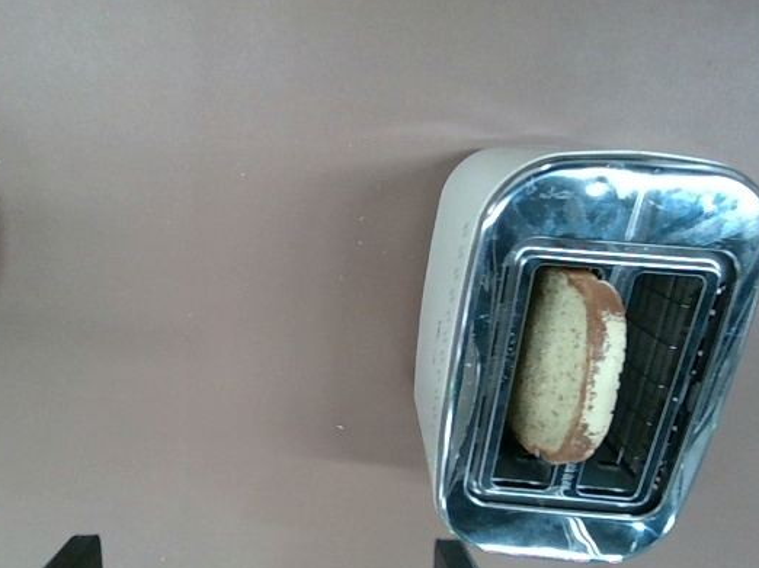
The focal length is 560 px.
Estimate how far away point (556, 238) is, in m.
0.288
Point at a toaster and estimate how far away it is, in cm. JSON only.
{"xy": [452, 330], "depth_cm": 32.1}
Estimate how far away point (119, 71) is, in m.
0.440
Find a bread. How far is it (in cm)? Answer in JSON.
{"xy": [564, 365], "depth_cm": 29.3}
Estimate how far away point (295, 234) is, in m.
0.475
